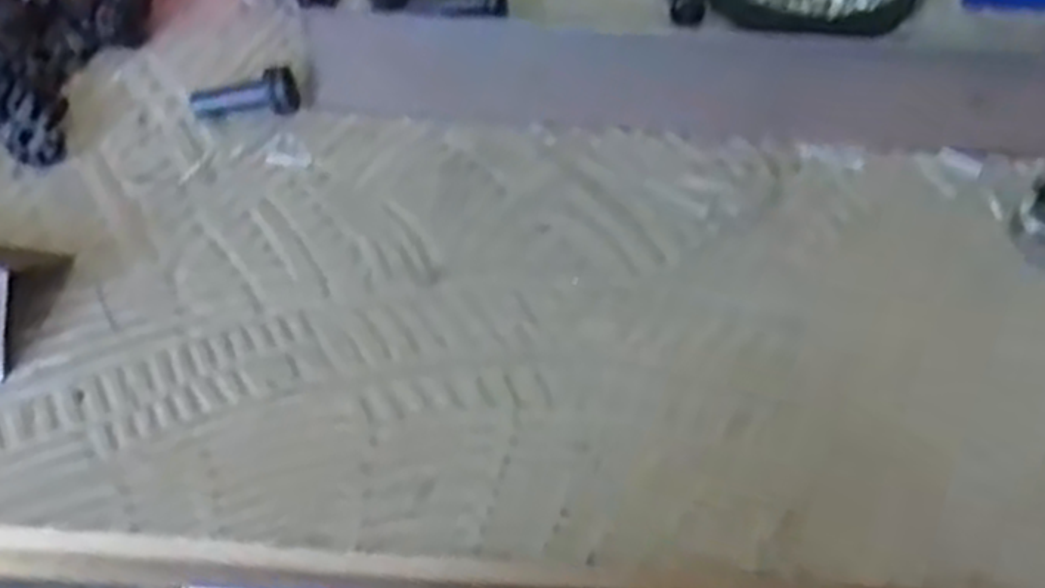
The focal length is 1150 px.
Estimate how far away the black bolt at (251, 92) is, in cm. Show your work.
Opposite edges: (192, 112), (297, 86)
Real size ~ 3.9 cm
Size in pixels = sqrt((297 - 192)**2 + (112 - 86)**2) = 108 px
Depth = focal length * real size / size in pixels = 1150 * 3.9 / 108 = 41.5 cm
